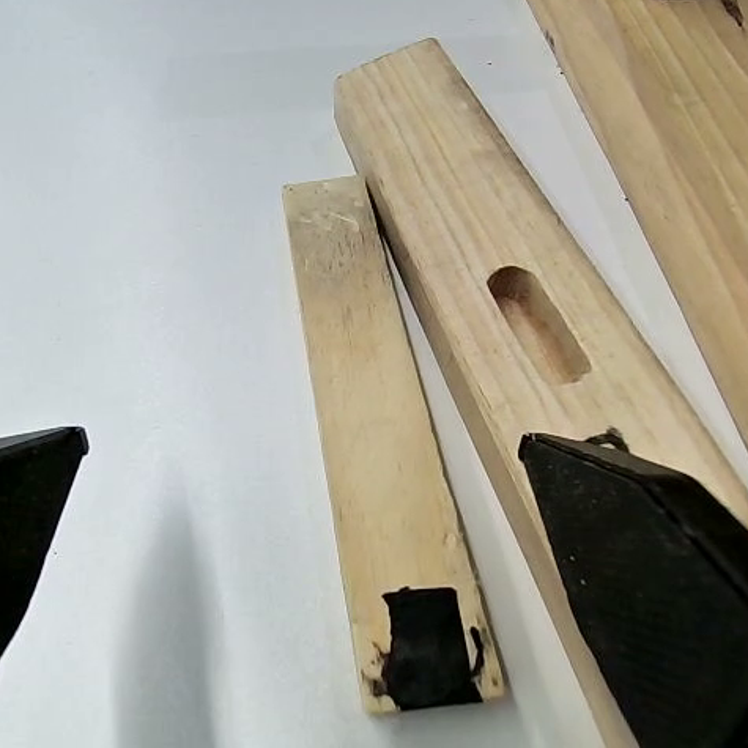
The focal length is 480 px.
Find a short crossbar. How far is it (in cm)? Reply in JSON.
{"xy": [370, 465], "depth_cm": 10.2}
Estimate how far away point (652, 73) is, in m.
0.13
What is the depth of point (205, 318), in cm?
13.9
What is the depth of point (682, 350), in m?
0.12
